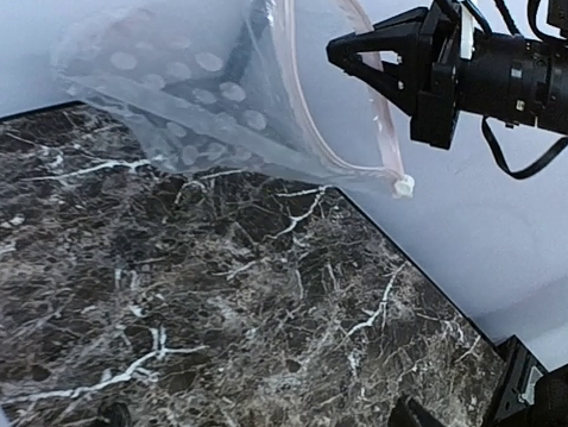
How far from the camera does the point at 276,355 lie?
407 millimetres

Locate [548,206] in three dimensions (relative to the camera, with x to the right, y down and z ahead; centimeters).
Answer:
(39.7, -0.9, 52.5)

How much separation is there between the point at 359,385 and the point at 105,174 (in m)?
0.391

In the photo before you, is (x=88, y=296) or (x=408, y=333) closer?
(x=88, y=296)

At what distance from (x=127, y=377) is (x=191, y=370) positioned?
61 millimetres

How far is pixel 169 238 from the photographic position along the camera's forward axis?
1.474 feet

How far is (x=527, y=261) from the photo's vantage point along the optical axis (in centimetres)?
56.7

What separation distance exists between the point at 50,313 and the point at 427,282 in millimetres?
513

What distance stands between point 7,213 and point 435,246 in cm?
62.9

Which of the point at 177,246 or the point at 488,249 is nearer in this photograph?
the point at 177,246

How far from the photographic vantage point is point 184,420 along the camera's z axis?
0.319 m

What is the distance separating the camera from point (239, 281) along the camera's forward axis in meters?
0.452

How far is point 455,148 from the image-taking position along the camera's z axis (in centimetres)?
59.2

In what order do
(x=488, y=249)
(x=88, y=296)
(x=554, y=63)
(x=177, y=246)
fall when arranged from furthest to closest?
(x=488, y=249)
(x=177, y=246)
(x=88, y=296)
(x=554, y=63)

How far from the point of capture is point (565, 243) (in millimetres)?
521

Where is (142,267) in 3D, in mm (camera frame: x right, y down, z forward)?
(-148, 57, 407)

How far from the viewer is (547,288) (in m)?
0.555

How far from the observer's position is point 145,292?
1.279ft

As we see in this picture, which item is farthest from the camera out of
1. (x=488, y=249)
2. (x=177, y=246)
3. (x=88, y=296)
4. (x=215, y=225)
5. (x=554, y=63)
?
(x=488, y=249)

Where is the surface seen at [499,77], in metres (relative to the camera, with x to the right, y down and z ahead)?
(0.130, -0.079, 0.211)

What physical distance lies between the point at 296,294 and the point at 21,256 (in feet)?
1.011

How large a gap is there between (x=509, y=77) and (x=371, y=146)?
0.471 meters

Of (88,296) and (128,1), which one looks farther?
(128,1)
